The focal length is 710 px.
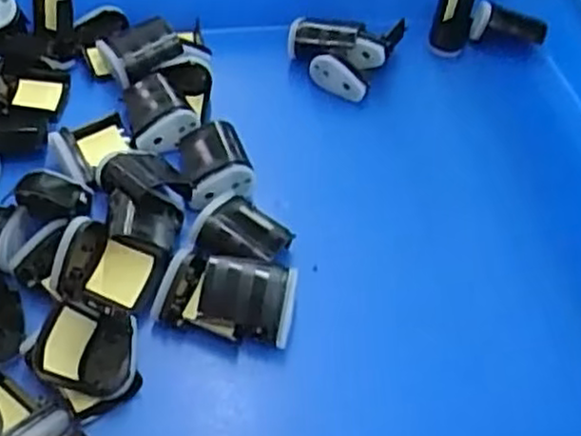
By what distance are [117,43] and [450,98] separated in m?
0.202

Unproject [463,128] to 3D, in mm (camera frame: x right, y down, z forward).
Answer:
(102, -53, 429)

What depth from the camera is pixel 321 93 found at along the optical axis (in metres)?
0.421

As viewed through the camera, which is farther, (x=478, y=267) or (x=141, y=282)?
(x=478, y=267)

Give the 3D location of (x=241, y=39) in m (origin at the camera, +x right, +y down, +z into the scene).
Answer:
(-0.031, -0.112, 0.445)

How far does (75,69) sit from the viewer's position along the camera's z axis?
41.0 centimetres

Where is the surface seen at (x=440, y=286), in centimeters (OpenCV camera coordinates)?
(7.8, 3.5, 37.7)

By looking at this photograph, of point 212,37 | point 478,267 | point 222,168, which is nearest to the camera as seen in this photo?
point 222,168

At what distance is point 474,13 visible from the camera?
453 millimetres

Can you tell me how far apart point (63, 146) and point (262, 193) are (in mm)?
104

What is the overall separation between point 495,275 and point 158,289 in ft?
0.591

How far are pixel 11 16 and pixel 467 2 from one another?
0.274 meters

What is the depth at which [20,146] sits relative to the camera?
0.356 metres

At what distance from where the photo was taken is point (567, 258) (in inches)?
15.08

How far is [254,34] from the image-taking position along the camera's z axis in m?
0.446

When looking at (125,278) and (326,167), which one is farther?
(326,167)

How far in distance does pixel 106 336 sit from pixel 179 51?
182 millimetres

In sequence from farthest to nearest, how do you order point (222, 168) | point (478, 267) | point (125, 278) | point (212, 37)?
point (212, 37), point (478, 267), point (222, 168), point (125, 278)

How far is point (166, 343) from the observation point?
31.6 cm

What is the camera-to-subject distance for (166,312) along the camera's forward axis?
1.014 ft

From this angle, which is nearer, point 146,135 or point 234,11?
point 146,135

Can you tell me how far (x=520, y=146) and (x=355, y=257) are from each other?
12.9cm

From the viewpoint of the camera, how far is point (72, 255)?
1.012 ft
